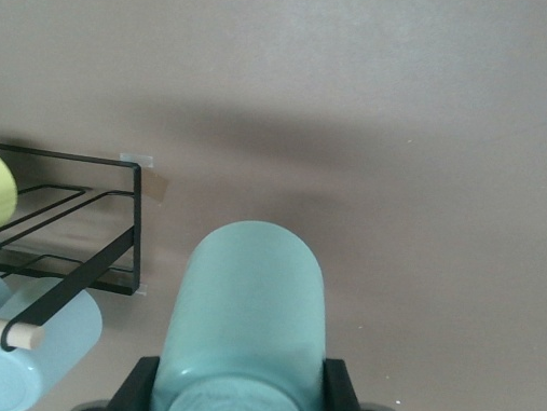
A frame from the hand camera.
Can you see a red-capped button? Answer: nope
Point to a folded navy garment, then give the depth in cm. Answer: no folded navy garment visible
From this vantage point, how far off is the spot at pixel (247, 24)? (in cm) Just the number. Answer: 33.5
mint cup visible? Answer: yep
